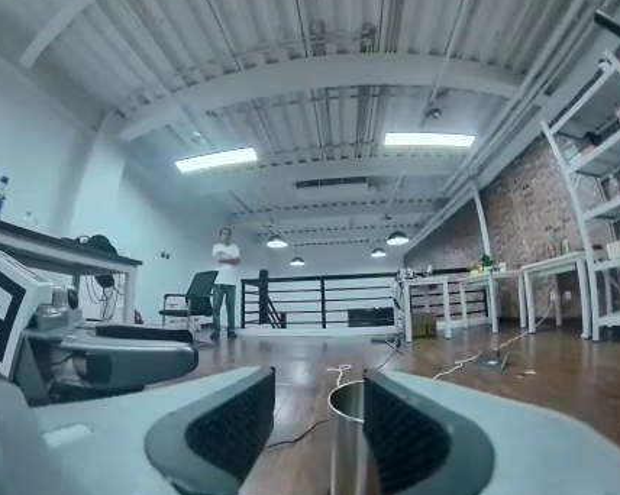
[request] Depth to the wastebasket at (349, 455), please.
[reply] About 12.9in.
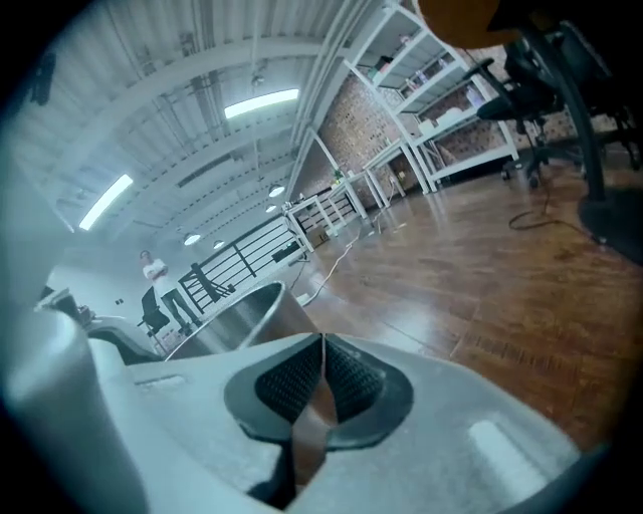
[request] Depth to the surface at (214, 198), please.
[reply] About 150.7in.
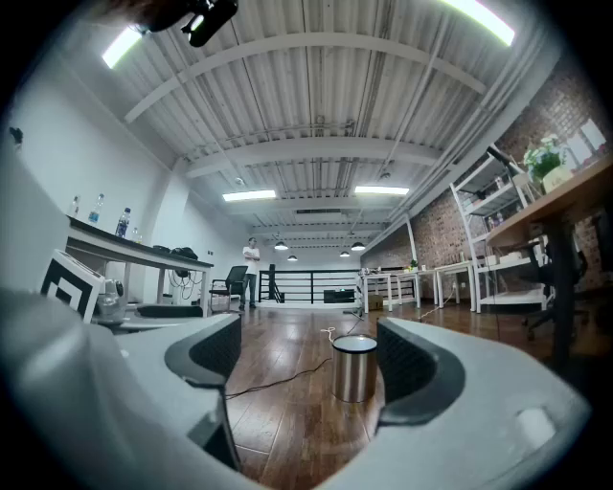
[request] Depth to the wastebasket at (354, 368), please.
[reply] About 20.1in.
